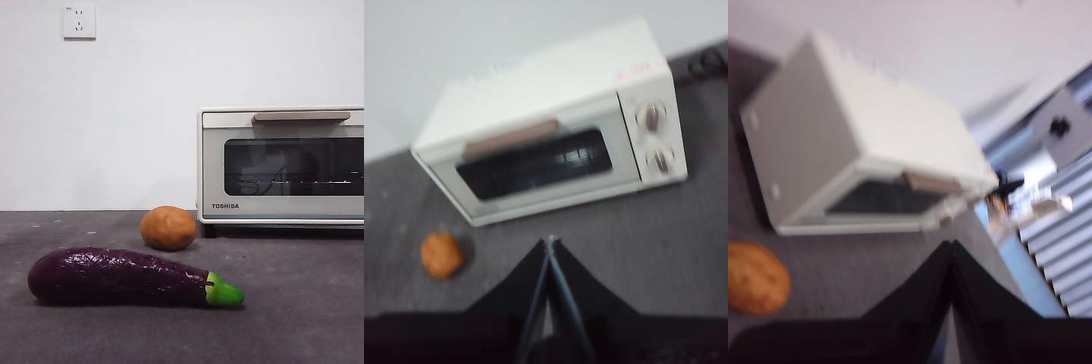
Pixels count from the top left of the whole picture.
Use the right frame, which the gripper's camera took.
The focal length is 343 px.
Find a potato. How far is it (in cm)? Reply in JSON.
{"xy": [745, 277], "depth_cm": 35.4}
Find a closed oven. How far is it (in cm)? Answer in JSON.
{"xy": [861, 163], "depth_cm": 37.2}
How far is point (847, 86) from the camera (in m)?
0.424
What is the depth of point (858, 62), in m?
0.494
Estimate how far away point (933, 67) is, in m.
0.987
